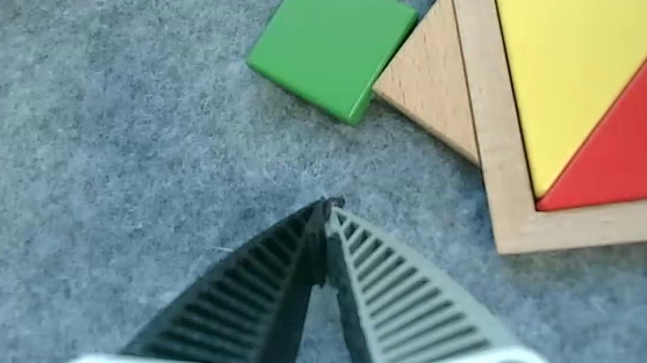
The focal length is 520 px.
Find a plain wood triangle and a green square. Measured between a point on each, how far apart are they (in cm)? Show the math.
Plain wood triangle: pixel (424, 79), depth ~ 13.8 cm
Green square: pixel (333, 33), depth ~ 14.5 cm
Gap in the image plane ~ 2.8 cm
Depth gap = 14.5 - 13.8 = 0.7 cm
Straight-line distance = sqrt(gap in the image plane**2 + depth gap**2) = sqrt(2.8**2 + 0.7**2) = 2.9 cm
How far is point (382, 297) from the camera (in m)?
0.094
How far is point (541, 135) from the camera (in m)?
0.126
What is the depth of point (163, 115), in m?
0.167
